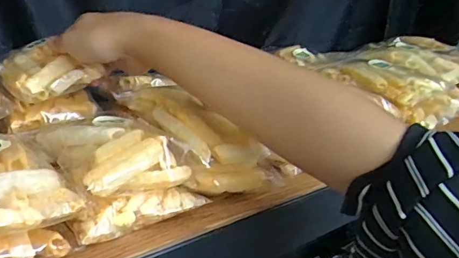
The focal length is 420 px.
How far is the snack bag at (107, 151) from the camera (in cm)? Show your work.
Edge pixels: (25, 137), (191, 174)
Actual span ≈ 11.4 cm
Apparent span = sqrt((191 - 25)^2 + (174 - 137)^2) = 170 px
Depth = focal length * actual span / apparent span = 420 * 11.4 / 170 = 28.2 cm
